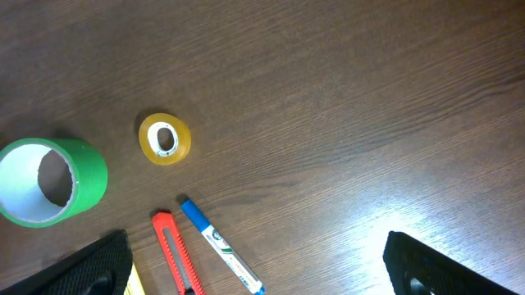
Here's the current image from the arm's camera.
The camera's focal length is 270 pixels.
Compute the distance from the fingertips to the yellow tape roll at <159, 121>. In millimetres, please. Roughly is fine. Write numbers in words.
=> Two hundred thirty-two millimetres.
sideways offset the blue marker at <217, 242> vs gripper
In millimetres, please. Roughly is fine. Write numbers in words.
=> Left forty-nine millimetres.
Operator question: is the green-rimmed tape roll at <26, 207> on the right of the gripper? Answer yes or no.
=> No.
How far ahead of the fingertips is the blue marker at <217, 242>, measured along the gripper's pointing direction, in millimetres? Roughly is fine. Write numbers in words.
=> One hundred fifty-six millimetres.
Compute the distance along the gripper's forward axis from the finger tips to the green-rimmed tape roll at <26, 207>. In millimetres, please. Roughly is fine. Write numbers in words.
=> One hundred fifty-three millimetres.
